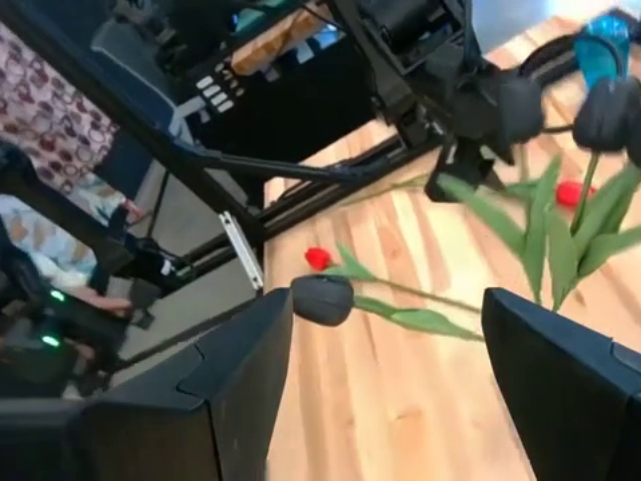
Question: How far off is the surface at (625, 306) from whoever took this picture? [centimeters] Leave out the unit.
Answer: 43.9

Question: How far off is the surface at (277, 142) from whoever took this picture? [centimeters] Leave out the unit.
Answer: 197.2

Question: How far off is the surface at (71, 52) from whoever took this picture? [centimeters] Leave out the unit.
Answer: 61.4

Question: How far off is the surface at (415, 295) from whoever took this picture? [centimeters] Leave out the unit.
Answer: 60.8

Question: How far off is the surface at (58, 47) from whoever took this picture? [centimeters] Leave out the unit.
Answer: 60.4

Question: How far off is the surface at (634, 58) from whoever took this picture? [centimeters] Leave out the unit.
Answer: 62.3

